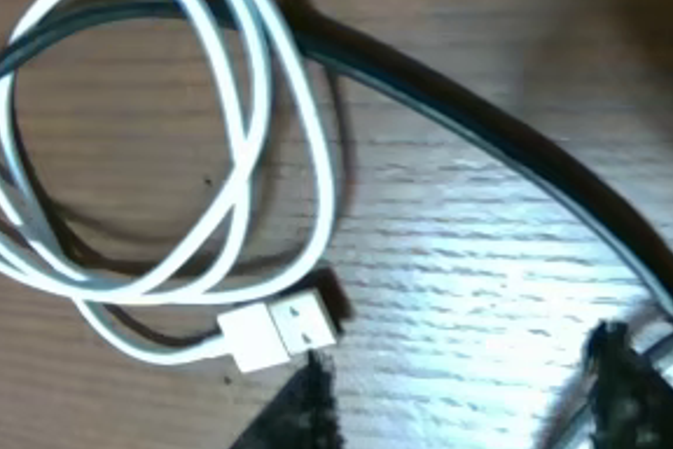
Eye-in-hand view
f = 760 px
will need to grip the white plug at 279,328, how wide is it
0.013m
